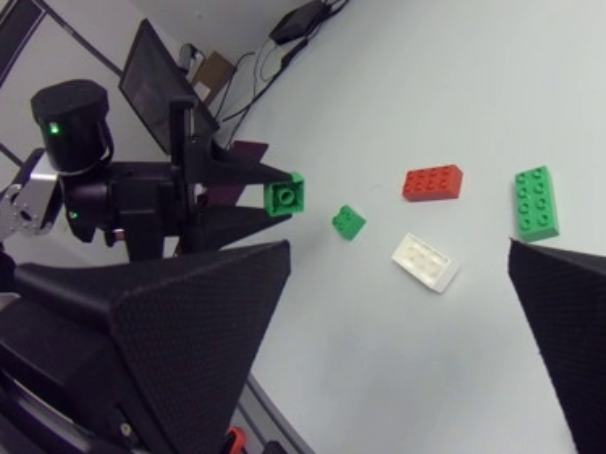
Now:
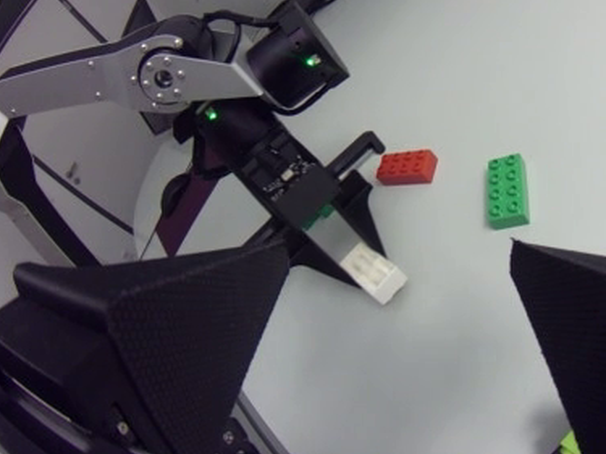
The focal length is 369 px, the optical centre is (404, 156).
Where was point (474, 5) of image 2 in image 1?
[484, 11]
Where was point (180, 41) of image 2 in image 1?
moved
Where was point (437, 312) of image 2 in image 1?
[473, 327]
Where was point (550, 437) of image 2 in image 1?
hidden
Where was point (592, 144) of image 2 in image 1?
out of view
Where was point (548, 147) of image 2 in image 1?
[572, 157]
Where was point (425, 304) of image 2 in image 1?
[461, 320]
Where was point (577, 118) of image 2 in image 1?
[599, 126]
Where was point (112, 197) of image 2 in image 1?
hidden
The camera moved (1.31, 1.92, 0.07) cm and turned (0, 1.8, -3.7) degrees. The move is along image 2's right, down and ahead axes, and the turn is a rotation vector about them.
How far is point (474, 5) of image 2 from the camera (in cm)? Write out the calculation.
In image 1: (484, 11)
Lens distortion: too large to triangulate
Depth ≈ 55.6 cm
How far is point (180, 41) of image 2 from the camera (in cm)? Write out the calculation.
In image 1: it moved, so can't triangulate
Depth ≈ 23.1 cm
